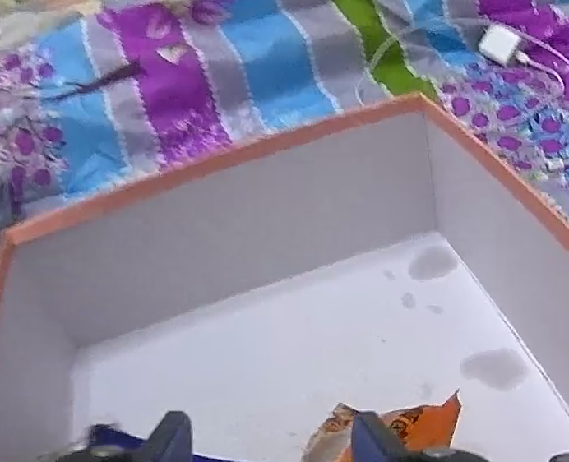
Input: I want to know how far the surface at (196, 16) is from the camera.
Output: Around 27.4 inches
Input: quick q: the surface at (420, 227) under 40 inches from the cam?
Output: Yes
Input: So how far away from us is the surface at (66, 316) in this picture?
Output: Around 17.1 inches
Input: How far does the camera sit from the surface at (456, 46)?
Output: Around 27.8 inches
